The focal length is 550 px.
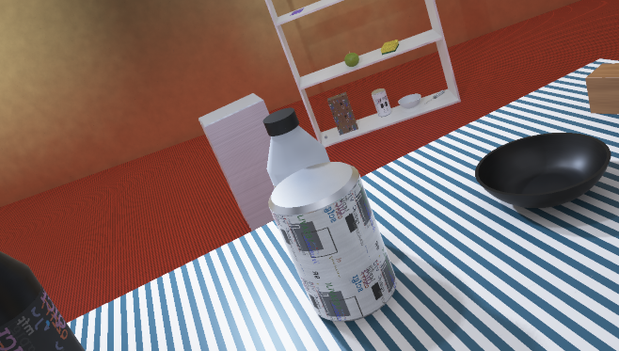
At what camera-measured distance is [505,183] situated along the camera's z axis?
52.3 cm

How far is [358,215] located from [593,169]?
224 mm

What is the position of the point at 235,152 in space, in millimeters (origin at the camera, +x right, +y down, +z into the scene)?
(-265, -81, 1960)

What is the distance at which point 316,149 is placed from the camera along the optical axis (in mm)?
489

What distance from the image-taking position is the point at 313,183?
422 mm

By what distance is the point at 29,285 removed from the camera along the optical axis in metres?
0.411

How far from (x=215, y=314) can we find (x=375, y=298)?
16.3 centimetres

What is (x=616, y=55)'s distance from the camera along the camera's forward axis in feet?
7.698

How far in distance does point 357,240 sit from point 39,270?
2.446m

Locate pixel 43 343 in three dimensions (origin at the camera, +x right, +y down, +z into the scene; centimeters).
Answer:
(-20.5, 13.0, 41.4)

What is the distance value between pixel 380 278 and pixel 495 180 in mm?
168

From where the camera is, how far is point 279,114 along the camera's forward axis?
1.604 ft

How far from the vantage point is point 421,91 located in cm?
276.7

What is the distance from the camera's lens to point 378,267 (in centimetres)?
42.7

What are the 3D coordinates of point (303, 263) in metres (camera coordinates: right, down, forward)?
(-0.005, 0.068, 0.420)

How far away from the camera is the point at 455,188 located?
22.05 inches
